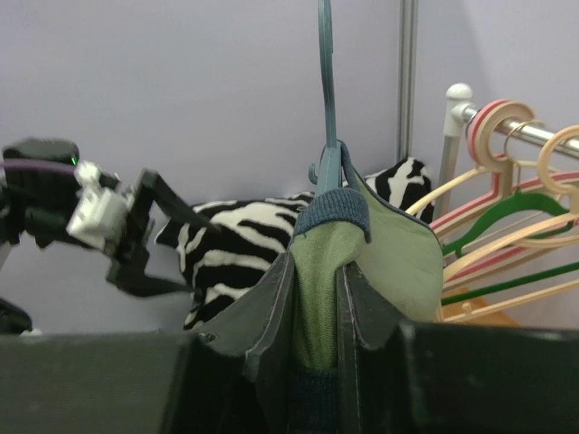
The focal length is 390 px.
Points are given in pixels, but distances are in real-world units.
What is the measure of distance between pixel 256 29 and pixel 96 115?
35.9cm

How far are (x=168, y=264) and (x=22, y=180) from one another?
0.494 meters

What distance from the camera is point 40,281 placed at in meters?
0.847

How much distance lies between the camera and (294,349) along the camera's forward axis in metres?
0.119

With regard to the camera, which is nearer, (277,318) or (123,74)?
(277,318)

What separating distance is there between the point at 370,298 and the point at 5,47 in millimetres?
811

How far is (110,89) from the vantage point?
0.750 metres

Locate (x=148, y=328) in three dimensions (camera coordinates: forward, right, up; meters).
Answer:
(0.984, -0.348, -0.276)

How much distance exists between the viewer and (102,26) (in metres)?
0.705

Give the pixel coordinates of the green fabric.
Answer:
(403, 261)

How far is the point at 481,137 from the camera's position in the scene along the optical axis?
16.36 inches

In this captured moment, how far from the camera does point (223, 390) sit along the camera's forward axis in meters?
0.049

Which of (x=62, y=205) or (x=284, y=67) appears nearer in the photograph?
(x=62, y=205)

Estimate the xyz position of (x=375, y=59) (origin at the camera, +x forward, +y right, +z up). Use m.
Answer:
(0.928, 0.210, 0.381)

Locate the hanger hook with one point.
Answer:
(324, 90)

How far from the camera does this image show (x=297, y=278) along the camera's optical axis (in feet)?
0.426

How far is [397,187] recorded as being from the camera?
0.933 meters

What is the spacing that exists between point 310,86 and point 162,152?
36.3 centimetres

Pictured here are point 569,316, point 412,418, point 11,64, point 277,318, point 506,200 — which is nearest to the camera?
point 412,418
